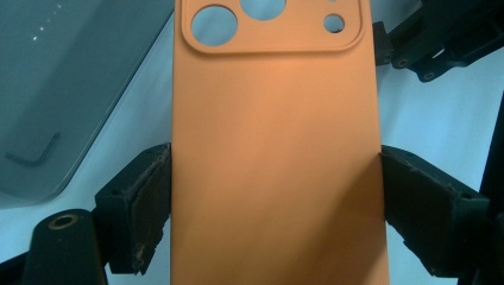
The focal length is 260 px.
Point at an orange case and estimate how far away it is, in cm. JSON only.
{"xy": [278, 222], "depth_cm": 8.2}
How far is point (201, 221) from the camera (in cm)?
8.3
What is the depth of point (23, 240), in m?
0.136
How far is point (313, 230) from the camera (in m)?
0.082
